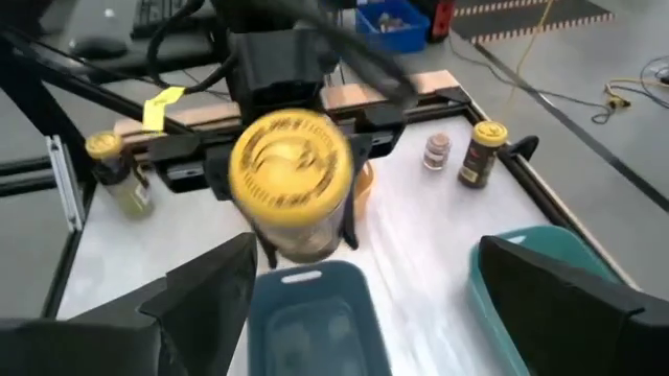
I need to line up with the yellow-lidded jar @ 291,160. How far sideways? Left 1.2 inches
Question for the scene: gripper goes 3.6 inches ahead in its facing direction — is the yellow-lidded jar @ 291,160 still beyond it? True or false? False
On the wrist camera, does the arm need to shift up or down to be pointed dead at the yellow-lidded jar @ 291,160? Up
